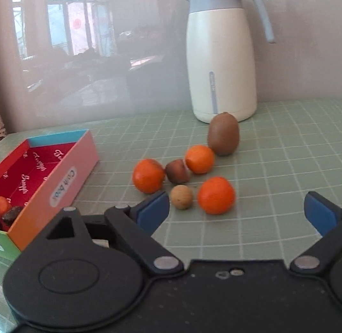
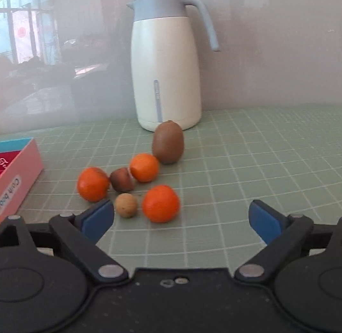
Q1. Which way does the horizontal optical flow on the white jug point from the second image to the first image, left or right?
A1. right

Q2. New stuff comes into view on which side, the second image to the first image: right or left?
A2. left

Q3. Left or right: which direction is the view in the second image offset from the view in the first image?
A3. right

